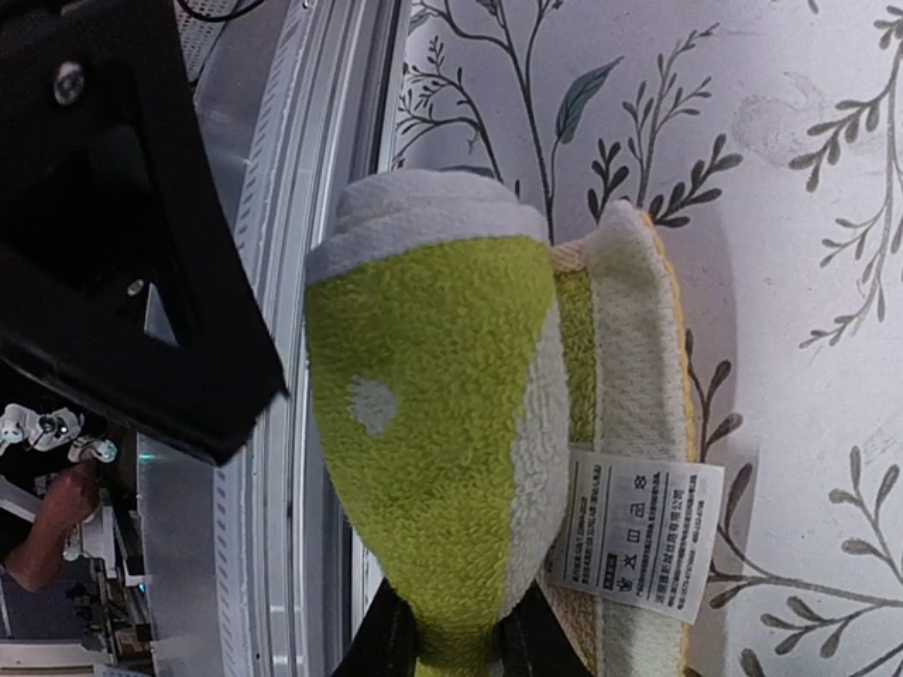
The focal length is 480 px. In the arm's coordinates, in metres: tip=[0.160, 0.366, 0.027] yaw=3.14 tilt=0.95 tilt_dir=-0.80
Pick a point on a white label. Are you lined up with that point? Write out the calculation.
White label: pixel (635, 542)
Going straight down, the gripper lands at: (526, 556)
Offset right in the picture ≈ 0.031 m
Offset up in the picture ≈ 0.008 m
Picture right, in the arm's axes = (cos(yaw), sin(yaw)) = (cos(3.14), sin(3.14)) = (-1.000, 0.002)
Picture up, in the arm's axes = (-sin(yaw), cos(yaw)) = (-0.002, -1.000)
Move = offset right × picture right + offset up × picture up = 0.031 × (-1.000, 0.002) + 0.008 × (-0.002, -1.000) = (-0.031, -0.008) m
Target = tip + move = (0.160, 0.366) + (-0.031, -0.008) = (0.129, 0.358) m
Distance to move = √((-0.031)² + (-0.008)²) = 0.032 m
Lined up (within 0.02 m)? 0.032 ≥ 0.02, so no
